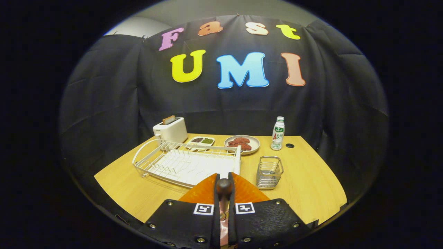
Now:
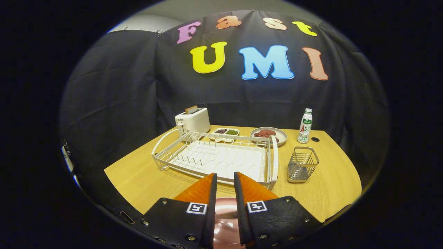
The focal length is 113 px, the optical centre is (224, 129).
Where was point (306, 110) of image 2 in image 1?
[278, 118]
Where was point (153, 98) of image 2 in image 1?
[134, 106]
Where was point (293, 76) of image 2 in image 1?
[268, 84]
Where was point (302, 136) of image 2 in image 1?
[275, 144]
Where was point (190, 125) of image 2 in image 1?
[166, 135]
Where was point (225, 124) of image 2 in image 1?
[202, 132]
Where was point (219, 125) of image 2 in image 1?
[196, 133]
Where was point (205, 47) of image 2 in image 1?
[185, 55]
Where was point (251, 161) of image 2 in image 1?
[221, 169]
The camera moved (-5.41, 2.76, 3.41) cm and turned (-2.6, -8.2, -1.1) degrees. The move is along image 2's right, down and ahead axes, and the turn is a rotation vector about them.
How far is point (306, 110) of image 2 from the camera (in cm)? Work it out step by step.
Match in image 1: (278, 118)
Lens distortion: too large to triangulate
Depth ≈ 43.7 cm
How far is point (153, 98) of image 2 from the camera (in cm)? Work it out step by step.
Match in image 1: (134, 106)
Lens distortion: too large to triangulate
Depth ≈ 80.9 cm
